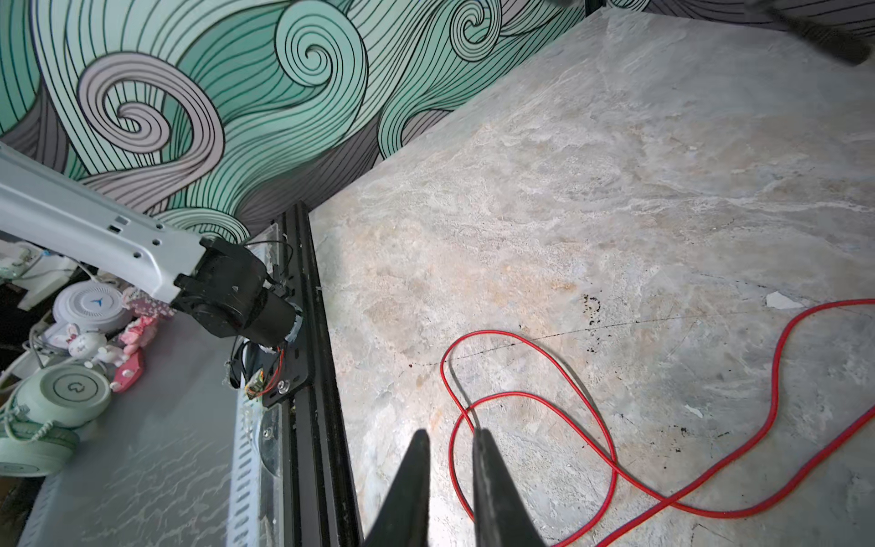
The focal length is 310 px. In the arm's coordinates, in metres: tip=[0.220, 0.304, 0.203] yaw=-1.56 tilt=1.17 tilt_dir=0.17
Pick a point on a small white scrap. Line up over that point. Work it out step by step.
Small white scrap: at (776, 301)
Spot straight below the gripper: (537, 497)
Offset right in the image ≈ 0.214 m
Offset up in the image ≈ 0.116 m
Image right, in the arm's axes = (cos(yaw), sin(yaw)) = (cos(-1.56), sin(-1.56)) = (0.011, -1.000)
Image up, in the arm's axes = (-sin(yaw), cos(yaw)) = (1.000, 0.011)
Move = offset right · image right + offset up · image up = 0.214 · (0.011, -1.000) + 0.116 · (1.000, 0.011) = (0.118, -0.213) m
Target = tip + move = (0.220, 0.304) + (0.118, -0.213) = (0.338, 0.091) m
Distance to move = √(0.118² + (-0.213)²) = 0.244 m
Lined up before the move (within 0.02 m)? 0.244 ≥ 0.02, so no
